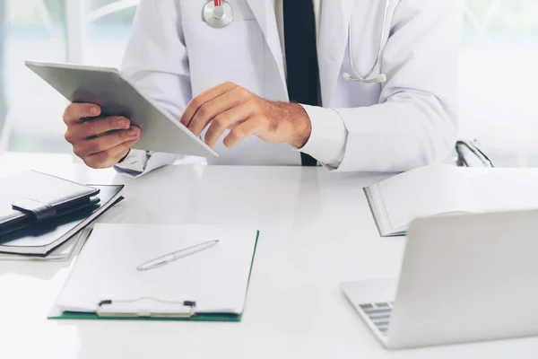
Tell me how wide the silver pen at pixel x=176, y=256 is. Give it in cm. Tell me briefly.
The silver pen at pixel x=176, y=256 measures 0.9 cm across.

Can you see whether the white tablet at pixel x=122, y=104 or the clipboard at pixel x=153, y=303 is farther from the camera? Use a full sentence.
Measured from the camera, the farther of the white tablet at pixel x=122, y=104 and the clipboard at pixel x=153, y=303 is the white tablet.

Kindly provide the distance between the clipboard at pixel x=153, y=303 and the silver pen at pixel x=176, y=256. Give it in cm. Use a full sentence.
The estimated distance from the silver pen at pixel x=176, y=256 to the clipboard at pixel x=153, y=303 is 11.3 cm.

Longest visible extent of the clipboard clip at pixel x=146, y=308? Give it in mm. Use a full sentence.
The longest measurement of the clipboard clip at pixel x=146, y=308 is around 114 mm.

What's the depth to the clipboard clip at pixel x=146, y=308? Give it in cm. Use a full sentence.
The z-distance from the camera to the clipboard clip at pixel x=146, y=308 is 110.6 cm.

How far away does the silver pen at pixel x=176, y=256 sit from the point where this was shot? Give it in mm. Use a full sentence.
In camera coordinates, the silver pen at pixel x=176, y=256 has a depth of 1216 mm.

